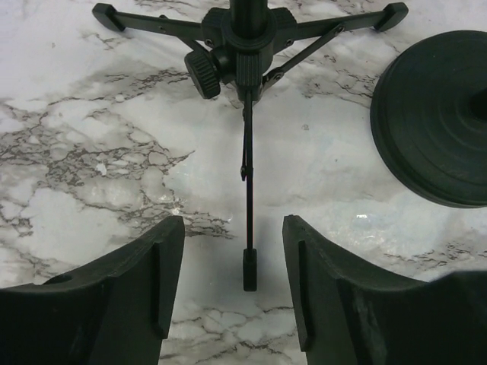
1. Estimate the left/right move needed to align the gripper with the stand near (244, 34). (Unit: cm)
0.6 right
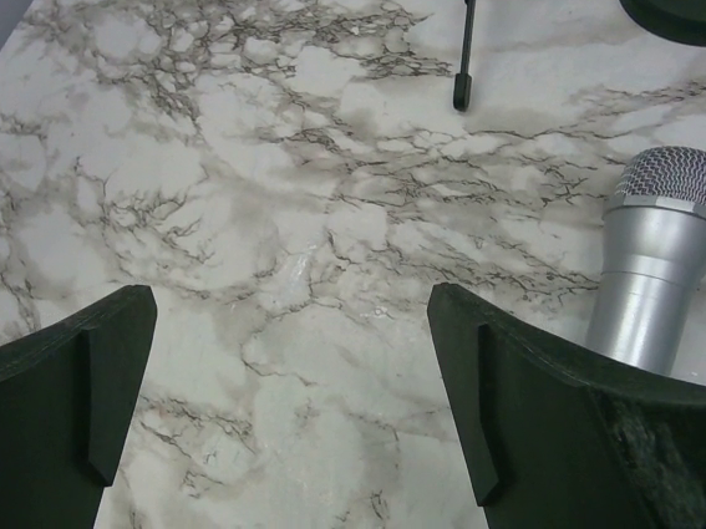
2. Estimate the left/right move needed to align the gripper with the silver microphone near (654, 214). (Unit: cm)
15.4 right
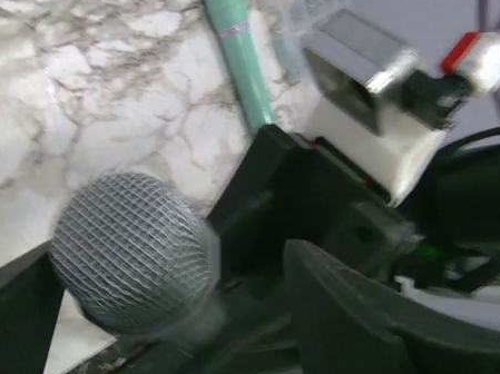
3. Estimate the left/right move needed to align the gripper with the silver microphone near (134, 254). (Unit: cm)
1.0 left
